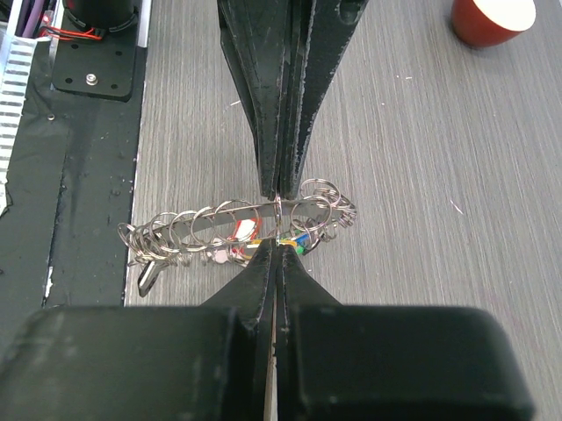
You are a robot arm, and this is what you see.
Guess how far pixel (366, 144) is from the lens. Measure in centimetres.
41.1 cm.
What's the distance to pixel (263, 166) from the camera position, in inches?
5.4 in.
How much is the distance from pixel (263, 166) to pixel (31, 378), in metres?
0.112 m.
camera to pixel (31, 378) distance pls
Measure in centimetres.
3.0 cm.
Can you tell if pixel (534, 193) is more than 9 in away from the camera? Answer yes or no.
Yes.
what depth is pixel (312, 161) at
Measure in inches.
15.1 in.
